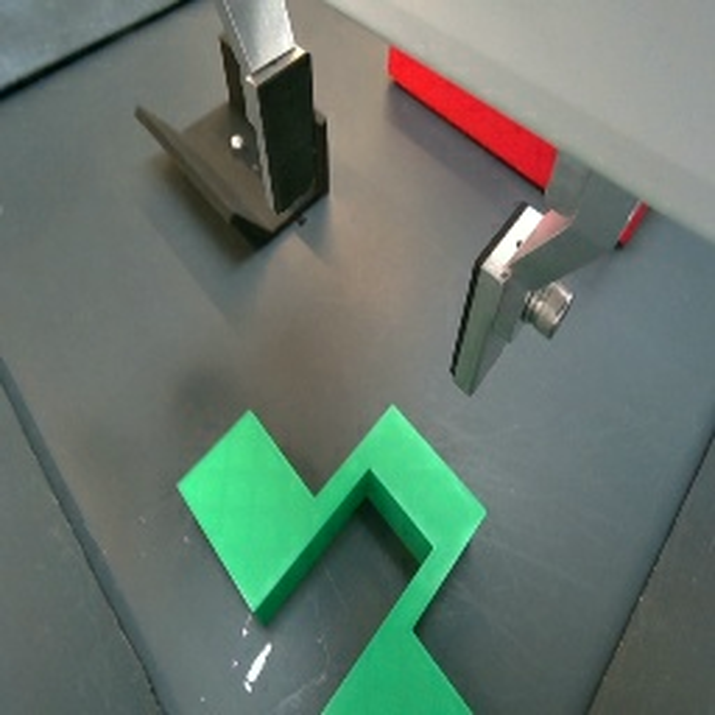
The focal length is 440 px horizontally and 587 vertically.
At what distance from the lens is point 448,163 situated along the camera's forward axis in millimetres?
355

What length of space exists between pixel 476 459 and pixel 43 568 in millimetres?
223

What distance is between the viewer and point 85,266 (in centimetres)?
30.5

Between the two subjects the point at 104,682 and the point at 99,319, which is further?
the point at 99,319

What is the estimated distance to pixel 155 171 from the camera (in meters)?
0.347

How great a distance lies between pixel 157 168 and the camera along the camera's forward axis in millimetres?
349

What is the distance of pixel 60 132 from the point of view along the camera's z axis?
0.367 meters

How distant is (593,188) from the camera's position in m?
0.085

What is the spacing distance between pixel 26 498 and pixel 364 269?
220mm

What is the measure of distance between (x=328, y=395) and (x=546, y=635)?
0.148 metres

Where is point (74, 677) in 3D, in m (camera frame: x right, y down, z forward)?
(-0.116, 0.101, 0.182)

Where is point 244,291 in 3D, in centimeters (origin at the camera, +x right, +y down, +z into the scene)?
(-7.2, -3.3, 29.7)

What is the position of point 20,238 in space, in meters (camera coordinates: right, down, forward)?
(-0.241, -0.065, 0.316)

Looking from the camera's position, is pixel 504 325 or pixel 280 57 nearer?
pixel 504 325

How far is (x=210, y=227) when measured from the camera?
0.322 metres

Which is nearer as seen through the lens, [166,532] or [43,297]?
[166,532]

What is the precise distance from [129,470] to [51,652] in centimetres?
7.5

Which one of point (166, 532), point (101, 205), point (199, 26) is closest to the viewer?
point (166, 532)

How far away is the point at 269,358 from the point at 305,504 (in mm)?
91

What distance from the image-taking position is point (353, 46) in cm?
42.8

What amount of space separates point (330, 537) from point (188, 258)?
18.3 cm

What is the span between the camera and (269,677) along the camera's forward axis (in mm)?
202

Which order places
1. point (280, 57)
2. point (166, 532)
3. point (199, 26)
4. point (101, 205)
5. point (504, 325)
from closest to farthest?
1. point (504, 325)
2. point (280, 57)
3. point (166, 532)
4. point (101, 205)
5. point (199, 26)
